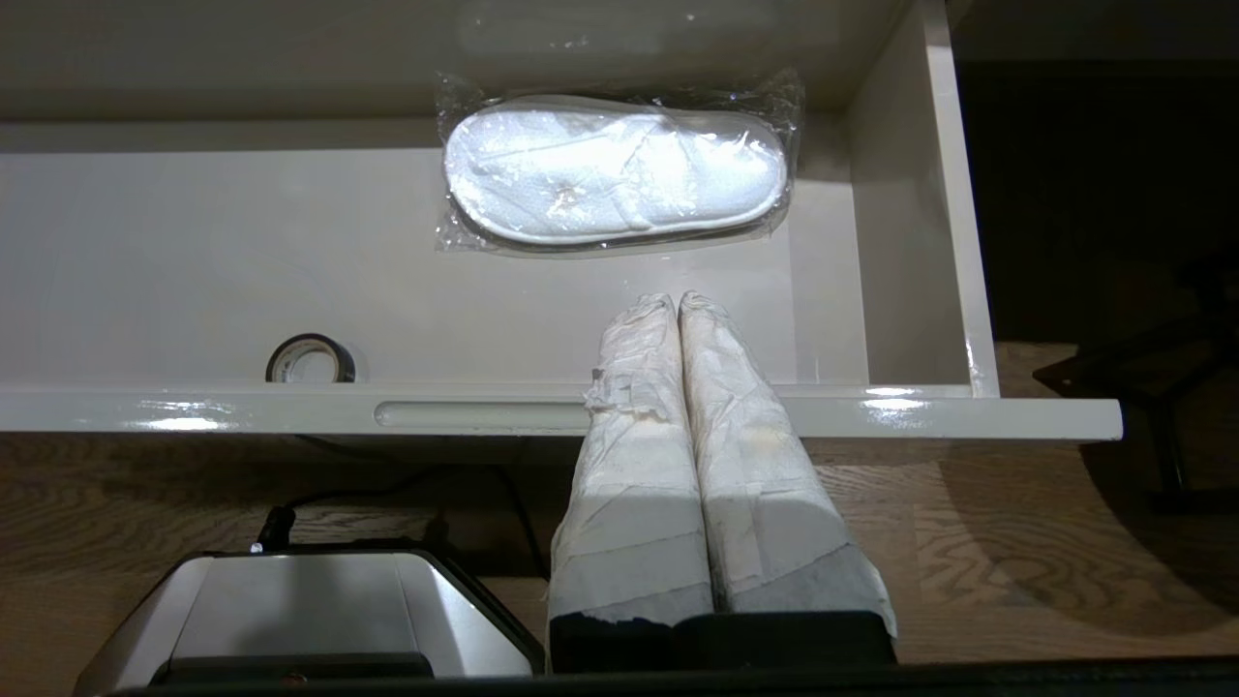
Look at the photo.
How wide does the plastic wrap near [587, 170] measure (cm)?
13.5
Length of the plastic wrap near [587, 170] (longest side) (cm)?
28.3
